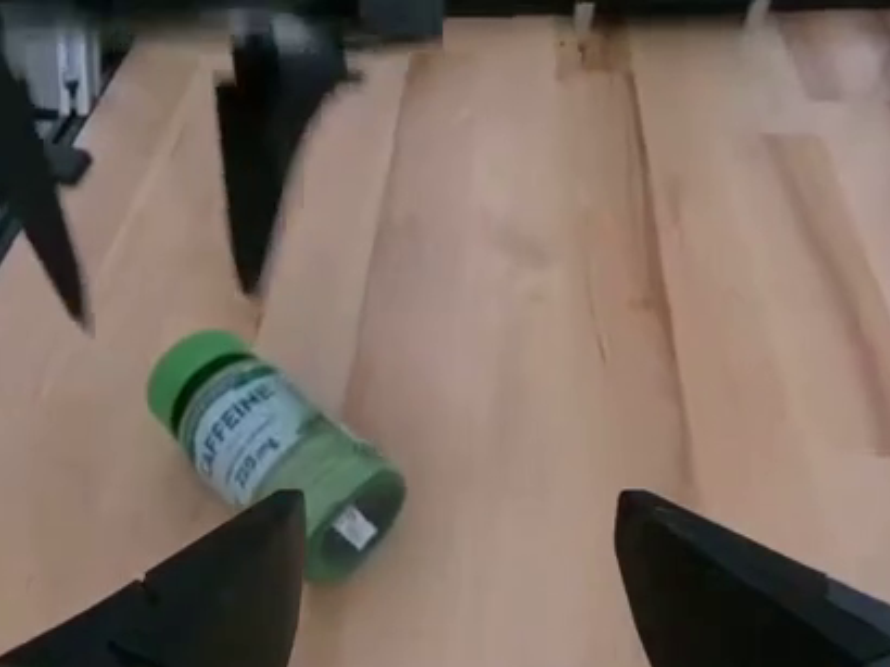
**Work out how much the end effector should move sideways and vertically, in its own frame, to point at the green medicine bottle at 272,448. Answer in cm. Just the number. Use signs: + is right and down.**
(-5.4, 4.2)

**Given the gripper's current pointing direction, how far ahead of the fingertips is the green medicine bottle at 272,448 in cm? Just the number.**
11.5

